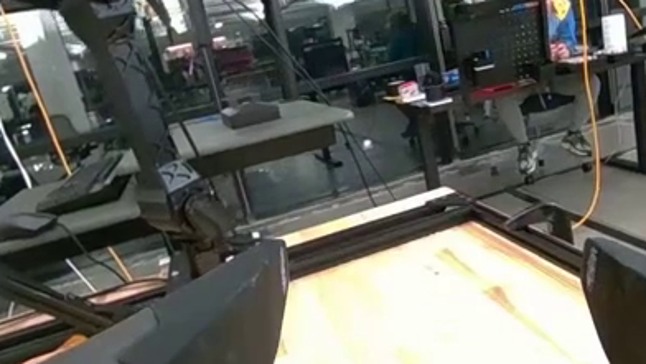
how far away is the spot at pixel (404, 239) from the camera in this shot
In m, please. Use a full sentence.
In camera coordinates, the spot at pixel (404, 239) has a depth of 0.749 m.
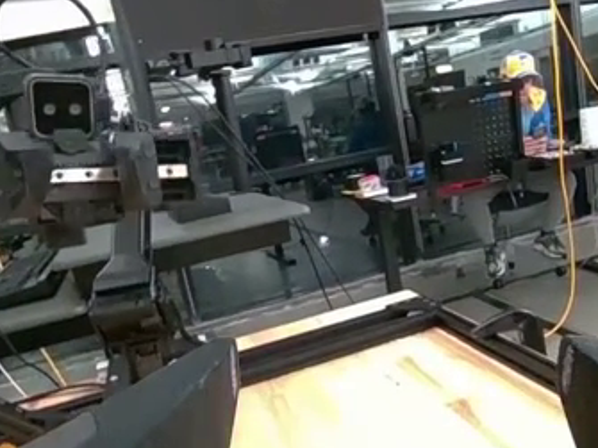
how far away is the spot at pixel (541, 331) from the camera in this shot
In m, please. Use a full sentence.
In camera coordinates, the spot at pixel (541, 331) has a depth of 0.652 m.
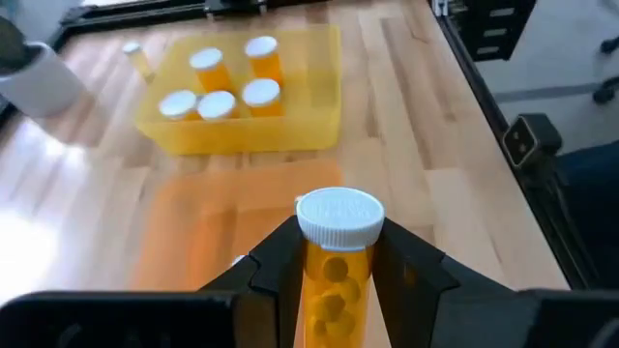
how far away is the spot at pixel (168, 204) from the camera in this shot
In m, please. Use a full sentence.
In camera coordinates, the spot at pixel (168, 204) has a depth of 0.391 m.
